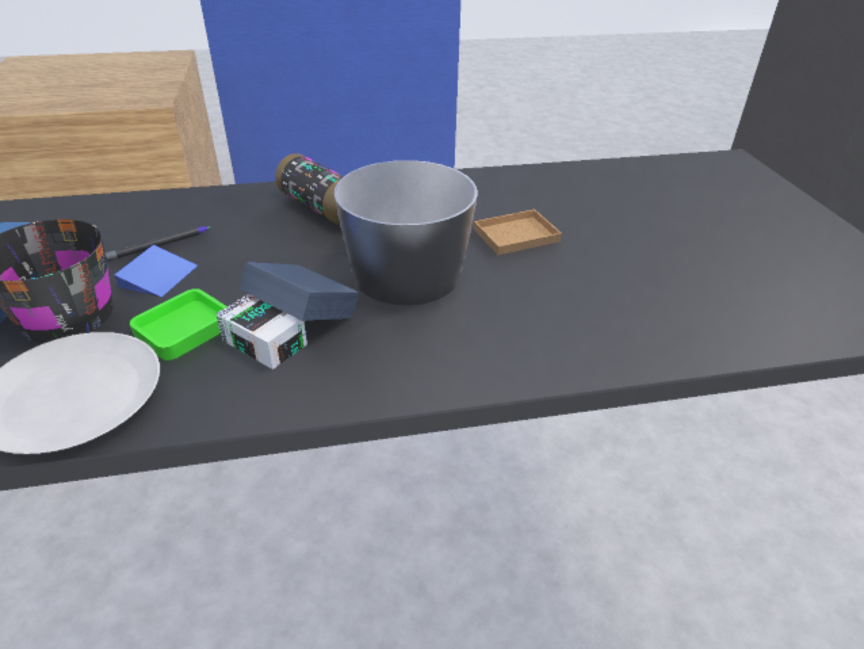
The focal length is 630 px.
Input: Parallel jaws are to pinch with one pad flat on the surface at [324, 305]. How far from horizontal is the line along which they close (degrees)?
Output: 0
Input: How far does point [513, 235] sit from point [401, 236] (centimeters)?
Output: 25.8
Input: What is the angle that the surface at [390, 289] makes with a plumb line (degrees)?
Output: 9
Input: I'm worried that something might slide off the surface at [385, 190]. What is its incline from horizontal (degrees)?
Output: 83
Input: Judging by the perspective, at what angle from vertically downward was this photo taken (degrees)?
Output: 52
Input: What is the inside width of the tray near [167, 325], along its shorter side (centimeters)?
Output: 6.6
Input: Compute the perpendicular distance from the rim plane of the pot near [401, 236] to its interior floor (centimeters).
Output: 11.1
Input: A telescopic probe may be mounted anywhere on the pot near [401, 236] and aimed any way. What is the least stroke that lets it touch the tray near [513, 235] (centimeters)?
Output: 6.0
